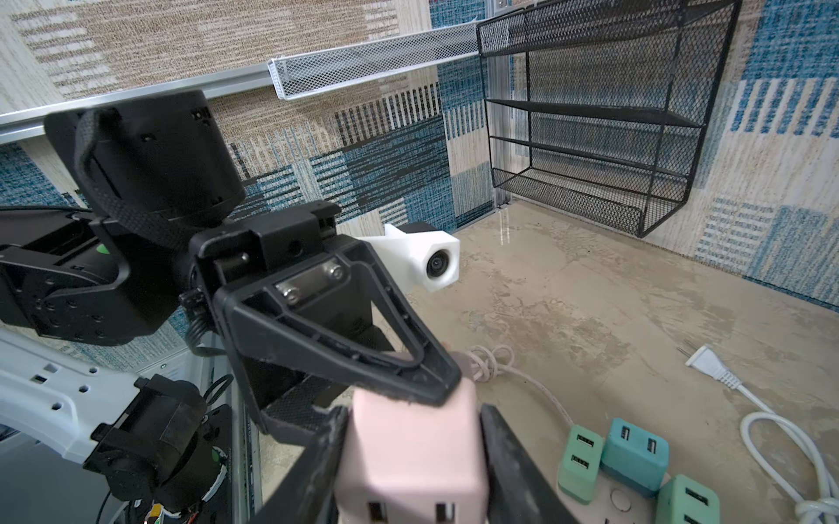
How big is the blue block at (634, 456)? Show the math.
Physical span ≈ 4.8 cm
Edge pixels: (623, 483), (646, 431)
Apparent span = √((646 − 623)² + (483 − 431)²) = 57 px
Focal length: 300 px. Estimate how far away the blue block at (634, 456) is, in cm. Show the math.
Depth = focal length × physical span / apparent span = 300 × 4.8 / 57 = 25.3 cm
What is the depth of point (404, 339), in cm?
10.9
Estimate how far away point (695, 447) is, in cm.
29.3
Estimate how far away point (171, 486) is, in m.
0.31
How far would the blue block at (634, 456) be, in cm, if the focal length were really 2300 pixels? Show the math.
Depth = focal length × physical span / apparent span = 2300 × 4.8 / 57 = 193.7 cm
